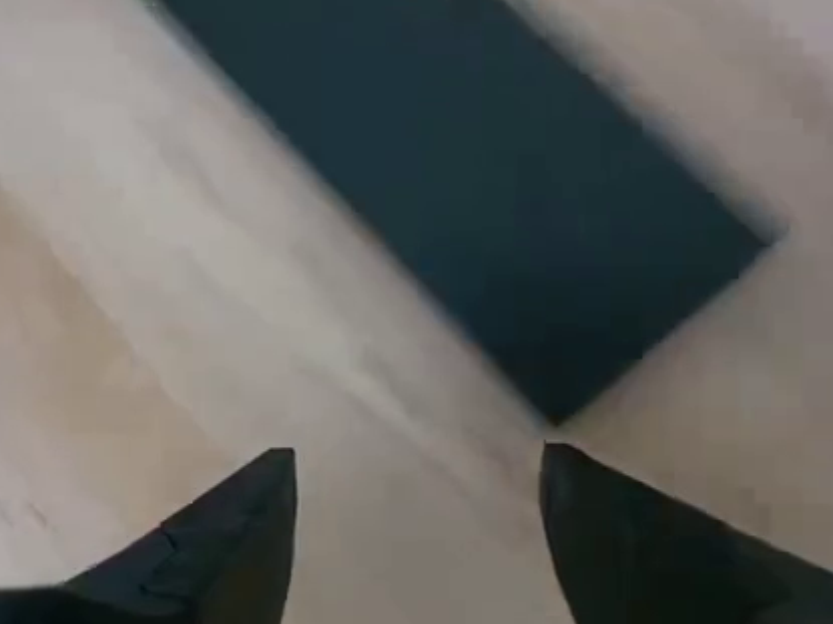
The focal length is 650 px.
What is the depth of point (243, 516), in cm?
7.5
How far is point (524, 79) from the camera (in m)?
0.122
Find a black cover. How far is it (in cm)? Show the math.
Location: (569, 241)
Edge pixels: (360, 212), (542, 43)
Span in the image = sqrt((542 - 360)^2 + (212 - 43)^2) = 248 px
True span: about 4.6 cm
Distance from the camera = focal length * true span / span in the image = 650 * 4.6 / 248 = 12.1 cm
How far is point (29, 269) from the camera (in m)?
0.156
